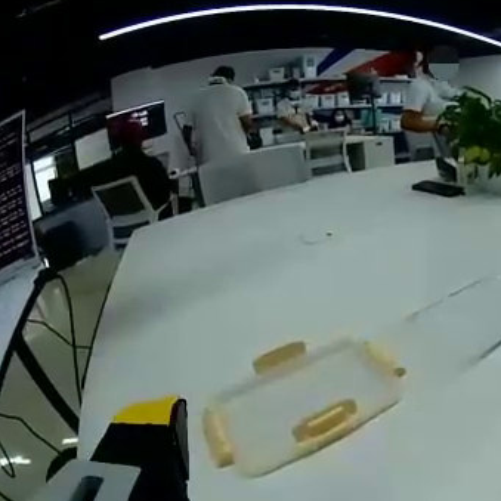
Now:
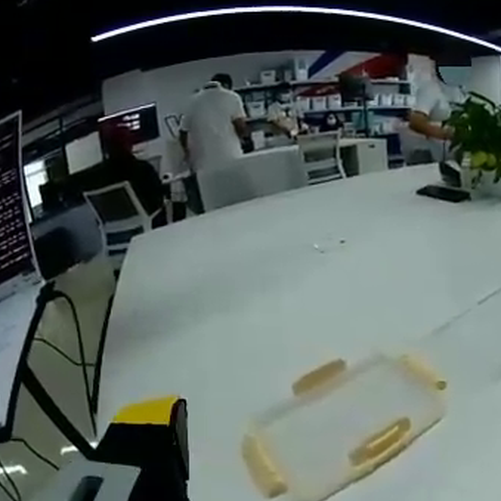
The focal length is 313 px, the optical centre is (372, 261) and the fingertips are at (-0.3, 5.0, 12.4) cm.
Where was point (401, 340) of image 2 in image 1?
[373, 326]
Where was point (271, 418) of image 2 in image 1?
[232, 395]
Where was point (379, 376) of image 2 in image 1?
[341, 360]
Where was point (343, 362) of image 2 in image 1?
[304, 345]
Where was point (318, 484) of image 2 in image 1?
[266, 458]
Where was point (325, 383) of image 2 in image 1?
[286, 364]
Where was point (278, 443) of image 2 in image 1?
[233, 418]
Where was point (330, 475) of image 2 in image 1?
[278, 450]
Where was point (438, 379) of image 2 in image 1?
[396, 366]
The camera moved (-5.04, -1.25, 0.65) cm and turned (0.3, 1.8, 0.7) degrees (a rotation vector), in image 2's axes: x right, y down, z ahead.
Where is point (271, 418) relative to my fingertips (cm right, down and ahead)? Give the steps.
Same point in image 1: (232, 395)
Lens distortion: too large to triangulate
Depth ≈ 27.0 cm
Right of the camera ≈ -10.0 cm
Down from the camera ≈ 15.6 cm
From the fingertips = (right, down, depth) - fingertips = (-10.0, 15.6, 27.0) - (-0.3, 5.0, 12.4) = (-9.7, 10.6, 14.6) cm
Would the fingertips close on that exact spot? no
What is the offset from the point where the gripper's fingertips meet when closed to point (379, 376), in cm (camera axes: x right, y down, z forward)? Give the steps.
Same point in image 1: (341, 360)
Lens distortion: small
Without the rotation = (341, 360) rotated by (-0.3, -1.8, -0.7) degrees = (332, 363)
Shift in x = 332 - 379 = -47 px
Pixels from centre = 332 - 372 = -40 px
Depth = (focal length * move right - pixels from centre * move ahead) / shift = (313 * (-5.04) - (-40) * 0.65) / (-47) = (-1577.52 - (-26)) / (-47) = -1551.52 / (-47) = 33.0 cm
Right of the camera ≈ 0.8 cm
Down from the camera ≈ 12.7 cm
From the fingertips = (right, down, depth) - fingertips = (0.8, 12.7, 33.0) - (-0.3, 5.0, 12.4) = (1.1, 7.7, 20.6) cm
Would the fingertips close on that exact spot? no
